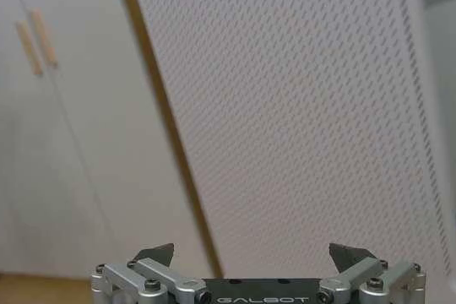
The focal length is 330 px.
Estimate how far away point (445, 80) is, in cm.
88.3
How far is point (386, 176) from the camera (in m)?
0.577
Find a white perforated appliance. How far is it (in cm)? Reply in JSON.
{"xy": [296, 73], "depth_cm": 60.0}
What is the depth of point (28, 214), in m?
1.227
